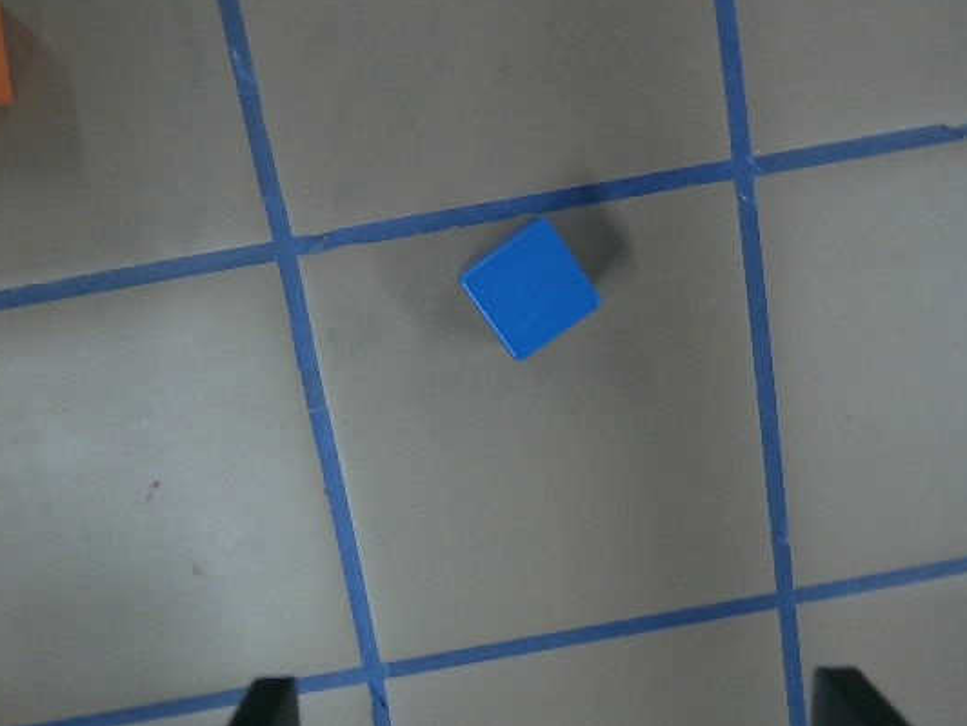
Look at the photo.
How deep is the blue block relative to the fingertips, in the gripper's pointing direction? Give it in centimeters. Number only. 24
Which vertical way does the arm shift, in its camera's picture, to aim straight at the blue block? up
